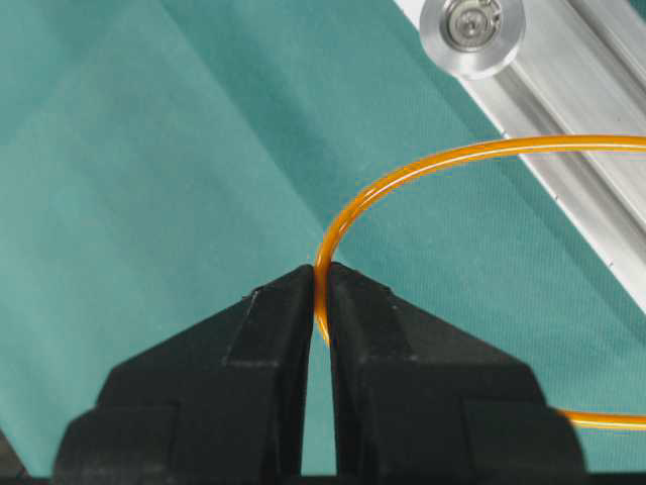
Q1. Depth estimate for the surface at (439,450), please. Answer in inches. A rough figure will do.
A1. 3 in

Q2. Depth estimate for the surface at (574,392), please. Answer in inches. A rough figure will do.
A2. 10 in

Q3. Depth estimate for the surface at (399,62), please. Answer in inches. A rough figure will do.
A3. 11 in

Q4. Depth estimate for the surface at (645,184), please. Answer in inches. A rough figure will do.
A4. 9 in

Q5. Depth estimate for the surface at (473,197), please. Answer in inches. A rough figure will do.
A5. 11 in

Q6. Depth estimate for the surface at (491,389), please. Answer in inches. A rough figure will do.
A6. 3 in

